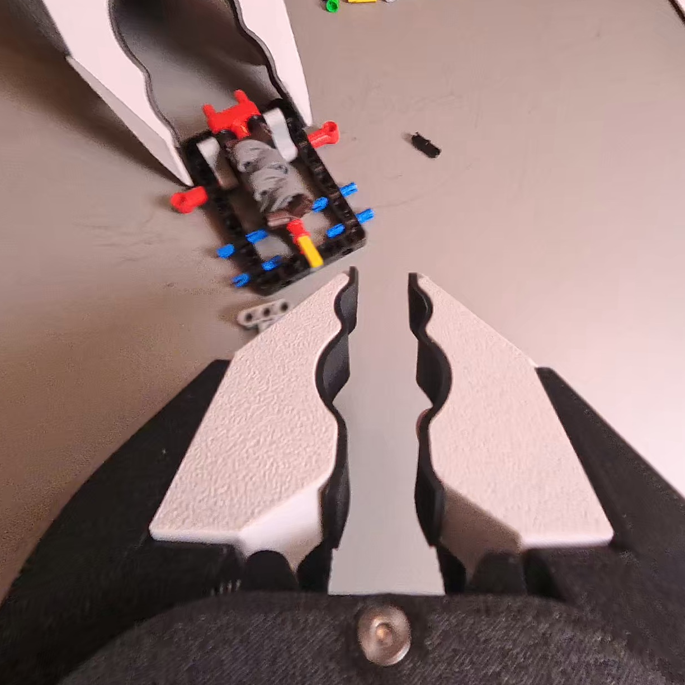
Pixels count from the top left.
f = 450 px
| further back: the spot at (372,515) or the spot at (1,97) | spot at (1,97) |
| front-most of the spot at (262,80), the spot at (584,226) | spot at (584,226) |
| which farther the spot at (511,304) or the spot at (412,316) | spot at (511,304) |
| depth at the spot at (405,417) (millimetres) | 195 |
| 3D distance between the spot at (372,515) and the spot at (511,304) (millimetres) | 111 |
| the spot at (1,97) / the spot at (405,417) distance (millimetres) | 269 |
| line length the spot at (262,80) to the spot at (412,316) (millimetres) | 185 |
